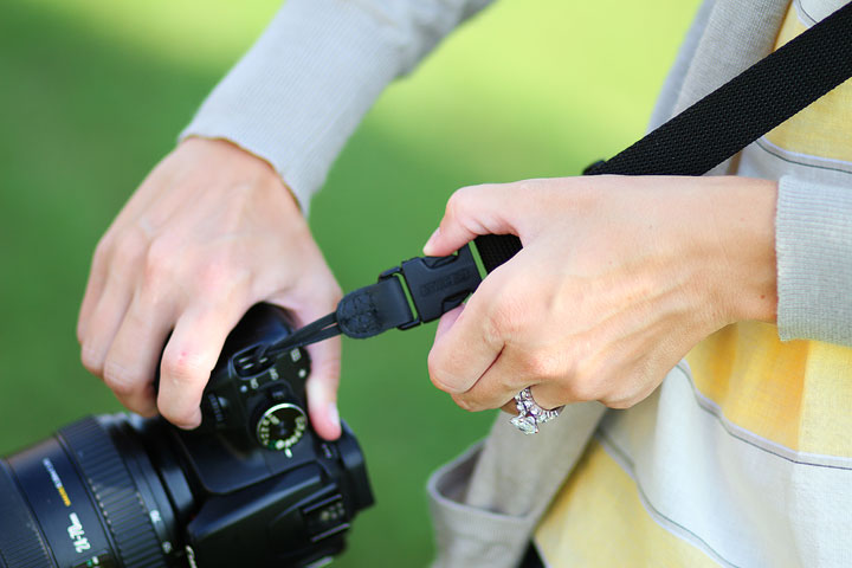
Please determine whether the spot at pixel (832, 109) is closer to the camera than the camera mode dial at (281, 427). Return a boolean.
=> true
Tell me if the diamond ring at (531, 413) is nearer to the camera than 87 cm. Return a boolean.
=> true
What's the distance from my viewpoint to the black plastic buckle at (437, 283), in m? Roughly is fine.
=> 0.49 m
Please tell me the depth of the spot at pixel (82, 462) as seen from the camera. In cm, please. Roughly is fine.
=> 54 cm
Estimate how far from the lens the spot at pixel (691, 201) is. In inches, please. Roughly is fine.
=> 17 in
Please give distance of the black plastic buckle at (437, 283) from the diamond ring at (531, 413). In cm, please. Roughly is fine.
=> 6 cm
